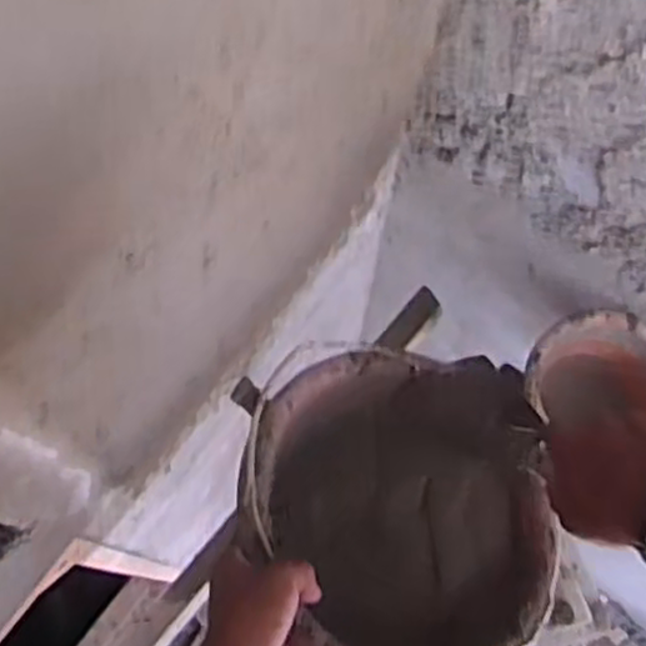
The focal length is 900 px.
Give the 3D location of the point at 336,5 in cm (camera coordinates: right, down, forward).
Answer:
(1.3, -29.8, 84.5)

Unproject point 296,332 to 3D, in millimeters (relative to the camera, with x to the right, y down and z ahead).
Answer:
(-52, 20, 1761)

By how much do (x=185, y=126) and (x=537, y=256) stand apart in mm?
926

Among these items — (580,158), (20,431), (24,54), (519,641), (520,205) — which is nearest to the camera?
(24,54)

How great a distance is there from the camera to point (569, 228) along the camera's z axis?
1415 mm

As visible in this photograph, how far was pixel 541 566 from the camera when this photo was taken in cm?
70.8

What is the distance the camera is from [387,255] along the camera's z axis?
2028mm

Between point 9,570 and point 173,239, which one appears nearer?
point 173,239

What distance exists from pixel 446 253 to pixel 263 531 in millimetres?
1217

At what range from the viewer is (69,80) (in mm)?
554

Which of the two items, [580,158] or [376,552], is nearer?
[376,552]

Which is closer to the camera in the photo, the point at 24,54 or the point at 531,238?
the point at 24,54

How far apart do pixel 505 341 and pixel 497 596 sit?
1282 millimetres

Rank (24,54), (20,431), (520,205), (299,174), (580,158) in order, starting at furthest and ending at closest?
1. (520,205)
2. (580,158)
3. (299,174)
4. (20,431)
5. (24,54)

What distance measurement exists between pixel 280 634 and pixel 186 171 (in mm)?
418

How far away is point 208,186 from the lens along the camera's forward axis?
2.866ft

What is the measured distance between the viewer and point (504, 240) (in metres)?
1.564

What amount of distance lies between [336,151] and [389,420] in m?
0.526

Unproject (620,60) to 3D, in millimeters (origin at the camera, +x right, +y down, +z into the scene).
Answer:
(341, -301, 1042)

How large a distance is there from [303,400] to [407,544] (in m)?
0.156

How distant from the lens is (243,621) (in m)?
0.576

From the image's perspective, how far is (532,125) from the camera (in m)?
1.260

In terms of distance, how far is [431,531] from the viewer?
743 mm
